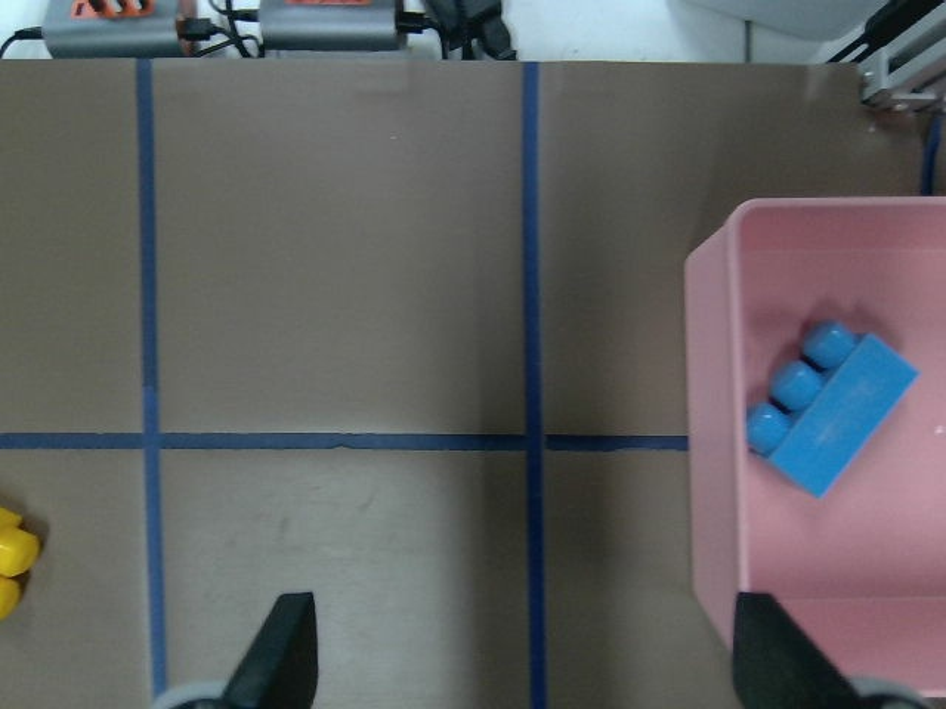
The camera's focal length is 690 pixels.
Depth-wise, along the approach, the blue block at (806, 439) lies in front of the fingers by 25.3 cm.
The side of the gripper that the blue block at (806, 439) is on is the right.
